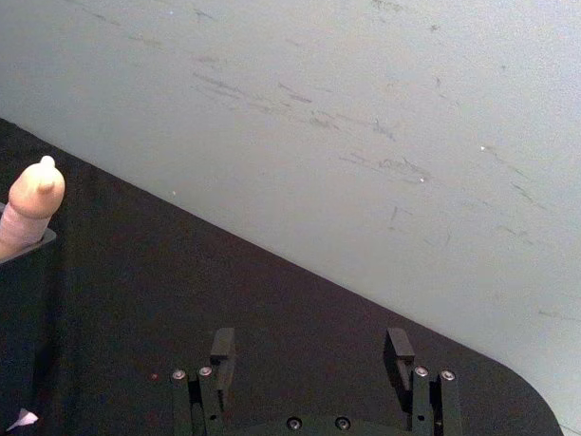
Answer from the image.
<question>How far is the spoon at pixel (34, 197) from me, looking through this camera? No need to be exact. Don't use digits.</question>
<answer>Fourteen centimetres</answer>
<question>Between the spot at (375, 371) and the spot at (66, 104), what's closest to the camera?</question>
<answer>The spot at (375, 371)</answer>
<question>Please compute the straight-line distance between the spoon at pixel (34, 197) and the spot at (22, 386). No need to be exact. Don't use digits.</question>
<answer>Twelve centimetres</answer>
